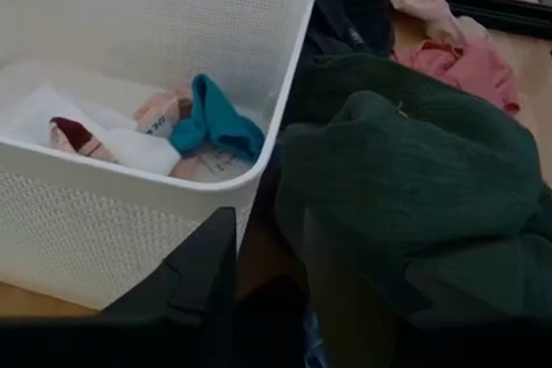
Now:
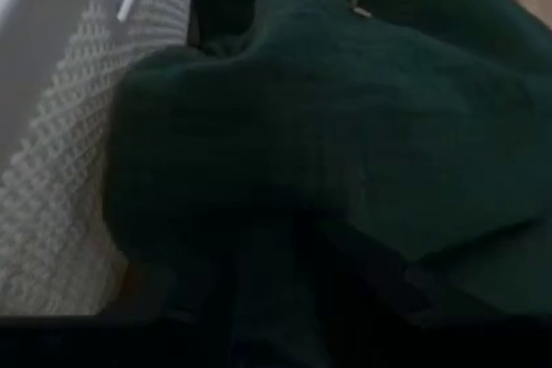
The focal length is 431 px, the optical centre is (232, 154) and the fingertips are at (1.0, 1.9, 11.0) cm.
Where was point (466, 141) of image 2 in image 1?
[462, 183]
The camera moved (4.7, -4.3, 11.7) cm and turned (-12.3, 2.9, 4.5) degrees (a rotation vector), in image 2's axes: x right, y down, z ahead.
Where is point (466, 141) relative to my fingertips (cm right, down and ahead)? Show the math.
Same point in image 1: (462, 183)
Lens distortion: small
With the camera's turn undone = (462, 183) rotated by (12.3, -2.9, -4.5) degrees = (435, 73)
Shift in y = 73 - 141 = -68 px
Pixels from centre = 73 - 154 = -81 px
Depth = (focal length · move down - pixels from centre · move ahead) / shift = (431 · (-4.3) - (-81) · 11.7) / (-68) = (-1853.3 - (-947.7)) / (-68) = -905.6 / (-68) = 13.3 cm
Right of the camera = (x - centre x) · depth / focal length = (466 - 232) · 13.3 / 431 = 7.2 cm
Down from the camera = (y - centre y) · depth / focal length = (141 - 154) · 13.3 / 431 = -0.4 cm
Offset = (right, down, depth) - fingertips = (7.2, -0.4, 13.3) - (1.0, 1.9, 11.0) = (6.2, -2.3, 2.3) cm
Would the fingertips close on that exact spot? no
